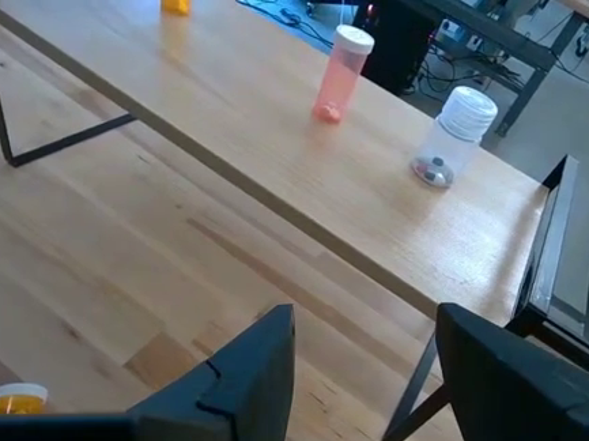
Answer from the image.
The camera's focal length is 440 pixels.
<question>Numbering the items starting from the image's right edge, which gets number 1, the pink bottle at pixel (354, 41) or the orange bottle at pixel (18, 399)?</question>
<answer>the pink bottle</answer>
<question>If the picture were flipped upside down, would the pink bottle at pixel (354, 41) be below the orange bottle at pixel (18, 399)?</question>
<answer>yes</answer>
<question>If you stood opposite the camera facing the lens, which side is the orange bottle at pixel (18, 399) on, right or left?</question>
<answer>right</answer>
